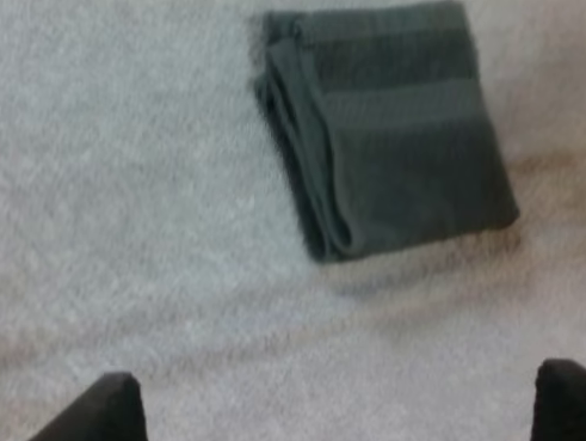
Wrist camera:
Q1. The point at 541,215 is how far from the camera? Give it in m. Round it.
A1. 0.51 m

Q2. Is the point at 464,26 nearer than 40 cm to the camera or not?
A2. no

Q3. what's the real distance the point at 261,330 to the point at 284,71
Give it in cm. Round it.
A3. 15 cm

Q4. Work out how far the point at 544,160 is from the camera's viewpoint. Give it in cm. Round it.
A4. 52 cm

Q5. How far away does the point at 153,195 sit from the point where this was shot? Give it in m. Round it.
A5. 0.37 m

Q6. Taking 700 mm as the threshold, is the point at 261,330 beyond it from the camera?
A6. no

